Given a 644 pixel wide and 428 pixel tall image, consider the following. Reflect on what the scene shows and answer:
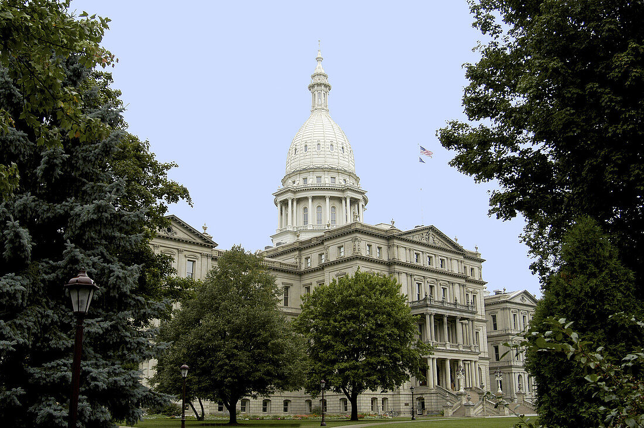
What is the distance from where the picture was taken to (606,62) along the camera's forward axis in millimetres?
19641

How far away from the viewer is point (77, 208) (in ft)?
65.2

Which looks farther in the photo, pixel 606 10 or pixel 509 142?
pixel 509 142

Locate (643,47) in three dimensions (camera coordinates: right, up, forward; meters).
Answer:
(10.05, 5.21, 18.61)

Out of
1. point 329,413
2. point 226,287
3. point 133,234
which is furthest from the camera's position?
point 329,413

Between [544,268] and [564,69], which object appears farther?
[544,268]

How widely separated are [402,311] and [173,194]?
2721 centimetres

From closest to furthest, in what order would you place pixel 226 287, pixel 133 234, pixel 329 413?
pixel 133 234, pixel 226 287, pixel 329 413

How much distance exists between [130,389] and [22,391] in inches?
136

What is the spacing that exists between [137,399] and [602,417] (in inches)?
573

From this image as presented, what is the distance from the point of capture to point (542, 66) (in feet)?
66.9

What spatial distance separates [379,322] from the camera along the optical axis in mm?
50312

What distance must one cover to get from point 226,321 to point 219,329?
3.07 ft

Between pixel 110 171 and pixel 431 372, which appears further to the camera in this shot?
pixel 431 372

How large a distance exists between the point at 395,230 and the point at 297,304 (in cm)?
1611

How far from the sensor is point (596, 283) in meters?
14.5

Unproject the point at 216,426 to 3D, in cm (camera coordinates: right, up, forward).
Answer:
(-733, -1483, 4156)

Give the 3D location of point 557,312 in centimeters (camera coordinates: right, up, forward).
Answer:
(580, -243, 1471)

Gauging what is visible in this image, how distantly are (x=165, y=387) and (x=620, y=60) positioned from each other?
110 feet

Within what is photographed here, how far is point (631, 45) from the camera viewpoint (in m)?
18.7

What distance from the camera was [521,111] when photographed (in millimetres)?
23172

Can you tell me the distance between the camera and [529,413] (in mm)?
61281

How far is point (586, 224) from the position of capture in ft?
50.8
